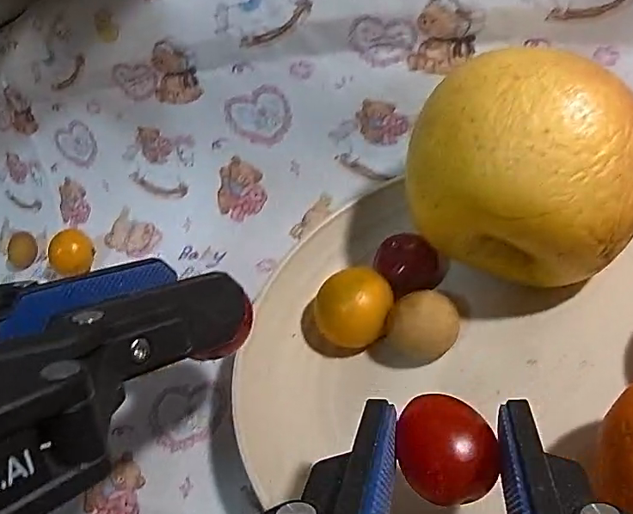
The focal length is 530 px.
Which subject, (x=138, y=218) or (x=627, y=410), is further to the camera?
(x=138, y=218)

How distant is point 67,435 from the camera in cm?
6.9

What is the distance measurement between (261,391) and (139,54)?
0.584 feet

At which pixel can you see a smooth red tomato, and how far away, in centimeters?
(446,449), 10.7 centimeters

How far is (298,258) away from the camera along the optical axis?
21.1 cm

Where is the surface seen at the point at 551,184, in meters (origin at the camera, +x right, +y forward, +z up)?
(0.066, 0.139, 0.022)

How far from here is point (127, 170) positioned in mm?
305

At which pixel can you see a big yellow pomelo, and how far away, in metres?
(530, 163), 0.140 metres

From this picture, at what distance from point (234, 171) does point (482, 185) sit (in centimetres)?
16.3

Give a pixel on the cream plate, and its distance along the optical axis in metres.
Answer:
[273, 456], 0.153 metres

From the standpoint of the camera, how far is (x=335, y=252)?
0.22 metres

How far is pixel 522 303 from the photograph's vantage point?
18.5cm

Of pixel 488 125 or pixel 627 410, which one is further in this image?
pixel 488 125

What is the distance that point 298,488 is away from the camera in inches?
5.73

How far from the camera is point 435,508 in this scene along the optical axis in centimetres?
14.0

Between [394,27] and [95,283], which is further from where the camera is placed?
[394,27]

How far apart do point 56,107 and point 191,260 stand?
0.13 meters

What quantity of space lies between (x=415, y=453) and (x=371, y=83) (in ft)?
0.55

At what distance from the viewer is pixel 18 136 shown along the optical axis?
1.031 feet

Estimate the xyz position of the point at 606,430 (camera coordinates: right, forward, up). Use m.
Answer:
(0.070, 0.111, -0.043)
